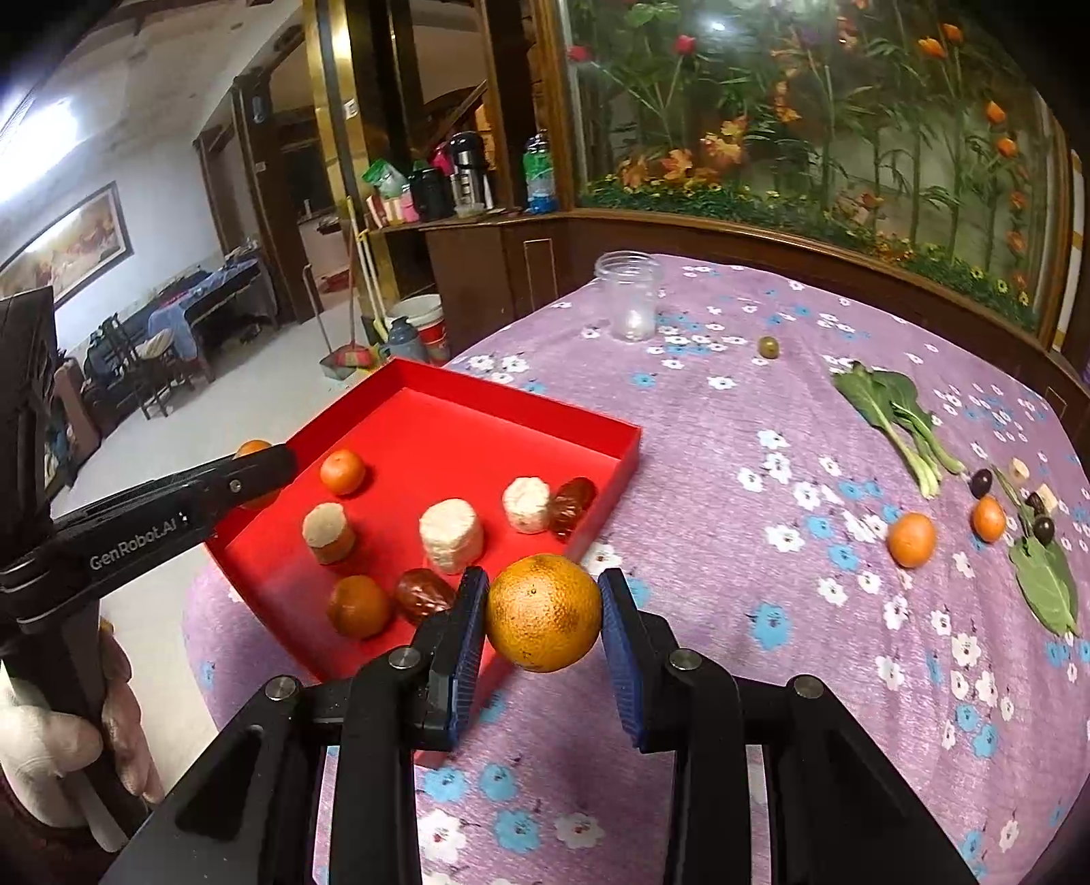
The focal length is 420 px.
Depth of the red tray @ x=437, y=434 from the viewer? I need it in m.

Around 0.328 m.

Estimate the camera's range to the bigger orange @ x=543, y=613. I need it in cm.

Estimated at 10.2 cm.

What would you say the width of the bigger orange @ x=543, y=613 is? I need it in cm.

Just about 3.2 cm.

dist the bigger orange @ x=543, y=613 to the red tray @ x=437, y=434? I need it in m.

The distance is about 0.249 m.

